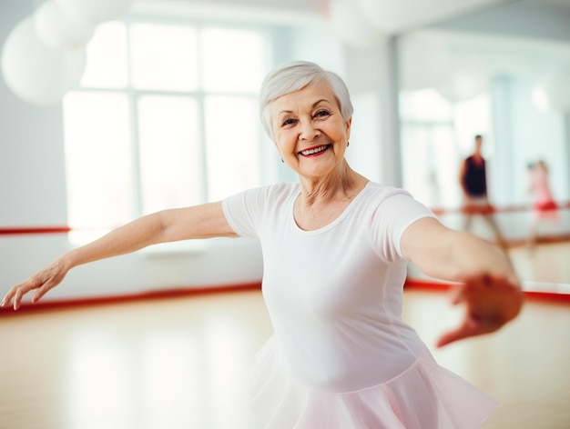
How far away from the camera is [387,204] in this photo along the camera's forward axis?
1.10 meters

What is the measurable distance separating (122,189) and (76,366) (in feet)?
13.2

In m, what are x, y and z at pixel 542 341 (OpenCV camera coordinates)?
(1.57, 0.78, 3.92)

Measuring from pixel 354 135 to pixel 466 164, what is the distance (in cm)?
158

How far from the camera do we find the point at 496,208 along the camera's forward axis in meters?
5.88

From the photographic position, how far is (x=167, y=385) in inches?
127

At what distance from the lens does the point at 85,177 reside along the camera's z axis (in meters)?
7.27

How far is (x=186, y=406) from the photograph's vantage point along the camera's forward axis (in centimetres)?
285

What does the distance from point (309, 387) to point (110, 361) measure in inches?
112

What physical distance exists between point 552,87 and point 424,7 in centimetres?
122

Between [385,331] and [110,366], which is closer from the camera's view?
[385,331]

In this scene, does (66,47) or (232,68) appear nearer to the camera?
(66,47)

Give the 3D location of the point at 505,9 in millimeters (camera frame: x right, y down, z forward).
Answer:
(1936, -1800, 5629)

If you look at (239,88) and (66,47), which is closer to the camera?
(66,47)

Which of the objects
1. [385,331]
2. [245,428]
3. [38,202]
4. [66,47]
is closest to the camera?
[385,331]

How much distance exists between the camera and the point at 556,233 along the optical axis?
531 centimetres

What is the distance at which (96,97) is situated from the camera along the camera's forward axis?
731 cm

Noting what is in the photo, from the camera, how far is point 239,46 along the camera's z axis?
808cm

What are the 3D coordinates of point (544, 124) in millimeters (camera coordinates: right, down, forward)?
(2143, -747, 5293)

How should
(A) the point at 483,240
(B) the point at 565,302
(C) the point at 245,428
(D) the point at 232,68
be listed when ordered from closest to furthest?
(A) the point at 483,240
(C) the point at 245,428
(B) the point at 565,302
(D) the point at 232,68

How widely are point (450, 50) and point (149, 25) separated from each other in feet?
11.7

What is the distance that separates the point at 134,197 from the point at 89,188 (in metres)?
0.53

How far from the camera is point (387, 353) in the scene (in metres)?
1.25
